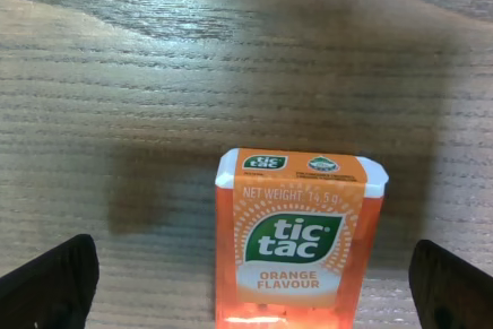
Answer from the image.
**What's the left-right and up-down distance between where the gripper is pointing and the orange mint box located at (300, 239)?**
right by 1.3 centimetres, up by 1.1 centimetres

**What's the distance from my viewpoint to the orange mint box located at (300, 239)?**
8.9 centimetres

